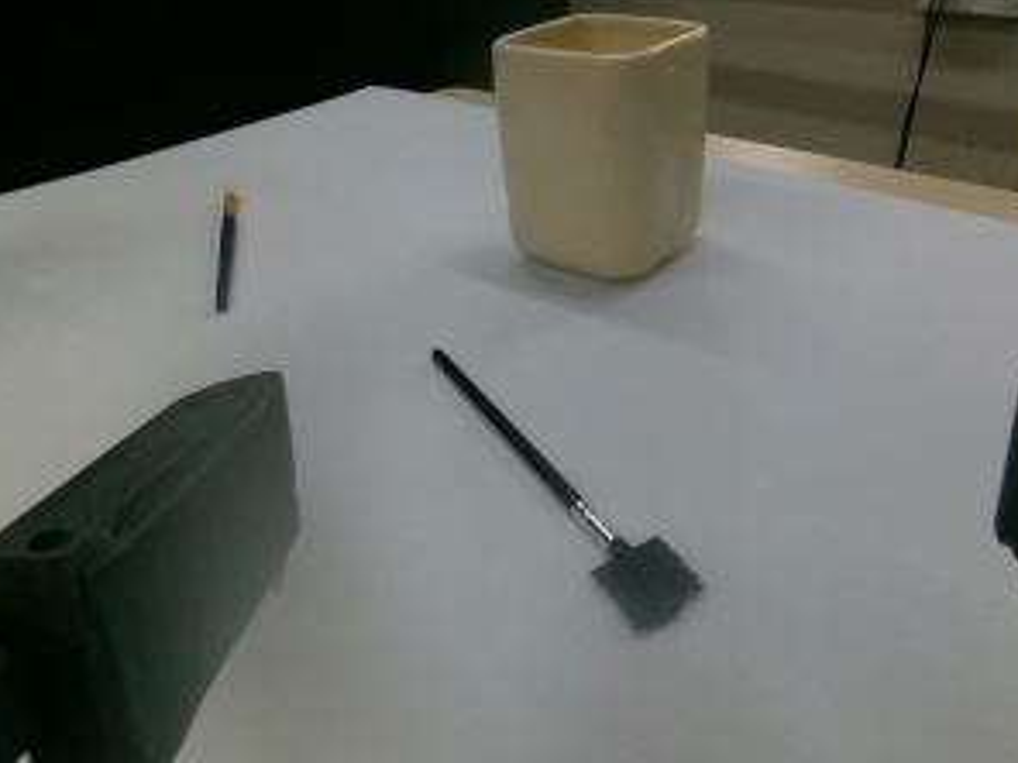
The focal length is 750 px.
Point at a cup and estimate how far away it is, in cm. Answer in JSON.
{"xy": [600, 142], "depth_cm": 32.5}
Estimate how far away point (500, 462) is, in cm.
26.6
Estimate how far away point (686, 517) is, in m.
0.240
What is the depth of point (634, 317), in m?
0.343
